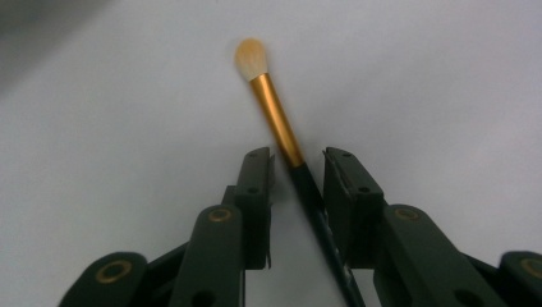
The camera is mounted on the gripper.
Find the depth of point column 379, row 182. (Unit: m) about 0.113 m
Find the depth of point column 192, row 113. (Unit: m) about 0.105 m
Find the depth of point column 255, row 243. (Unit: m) about 0.074 m
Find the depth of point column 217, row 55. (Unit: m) about 0.104 m
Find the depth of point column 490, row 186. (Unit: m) about 0.117 m
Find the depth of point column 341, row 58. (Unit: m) about 0.107 m
